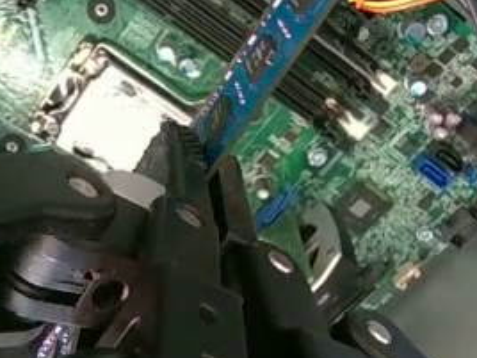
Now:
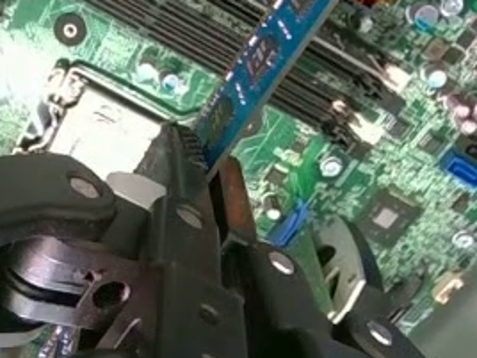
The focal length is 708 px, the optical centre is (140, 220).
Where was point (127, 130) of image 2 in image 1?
[142, 105]
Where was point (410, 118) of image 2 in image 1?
[391, 121]
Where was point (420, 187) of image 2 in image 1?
[393, 184]
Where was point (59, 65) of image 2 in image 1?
[88, 39]
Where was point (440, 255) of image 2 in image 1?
[403, 246]
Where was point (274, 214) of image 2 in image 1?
[263, 194]
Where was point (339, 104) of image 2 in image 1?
[331, 101]
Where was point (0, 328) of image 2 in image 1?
on the gripper
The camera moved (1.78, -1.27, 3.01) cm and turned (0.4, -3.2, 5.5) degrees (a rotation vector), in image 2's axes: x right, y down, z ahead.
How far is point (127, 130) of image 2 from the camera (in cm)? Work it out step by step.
In image 1: (142, 105)
Lens distortion: small
Without the rotation = (142, 105) rotated by (-0.4, 3.2, -5.5) degrees = (171, 108)
Disparity in x = 171 - 127 = 44 px
Pixels from centre = 171 - 140 = 31 px
Depth = (focal length * move right - pixels from centre * move ahead) / disparity = (708 * 1.78 - 31 * 3.01) / 44 = (1260.24 - 93.31) / 44 = 1166.93 / 44 = 26.5 cm
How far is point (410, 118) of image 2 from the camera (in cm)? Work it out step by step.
In image 1: (391, 121)
Lens distortion: small
Without the rotation = (391, 121) rotated by (-0.4, 3.2, -5.5) degrees = (425, 98)
Disparity in y = 98 - 118 = -20 px
Pixels from centre = 98 - 220 = -122 px
Depth = (focal length * move down - pixels from centre * move ahead) / disparity = (708 * (-1.27) - (-122) * 3.01) / (-20) = (-899.16 - (-367.22)) / (-20) = -531.94 / (-20) = 26.6 cm
